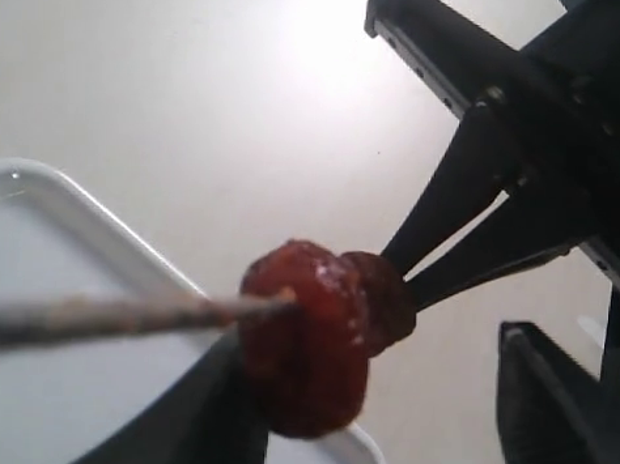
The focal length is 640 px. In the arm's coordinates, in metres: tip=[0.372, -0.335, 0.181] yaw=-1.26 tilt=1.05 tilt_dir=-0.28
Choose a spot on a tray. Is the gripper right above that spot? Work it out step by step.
Tray: at (39, 238)
Where the gripper would land: (17, 441)
Error right in the image ≈ -0.009 m, after correcting for the viewing angle (in raw pixels, the point is right of the landing spot)
Error up in the image ≈ 0.081 m
Image right, in the arm's axes = (cos(yaw), sin(yaw)) = (cos(-1.26), sin(-1.26)) = (0.306, -0.952)
Image up, in the arm's axes = (-sin(yaw), cos(yaw)) = (0.952, 0.306)
Move = error right × image right + error up × image up = -0.009 × (0.306, -0.952) + 0.081 × (0.952, 0.306) = (0.074, 0.033) m
New position = tip + move = (0.372, -0.335) + (0.074, 0.033) = (0.446, -0.302) m
Distance to move = √(0.074² + 0.033²) = 0.081 m
Lined up (within 0.02 m)? 0.081 ≥ 0.02, so no
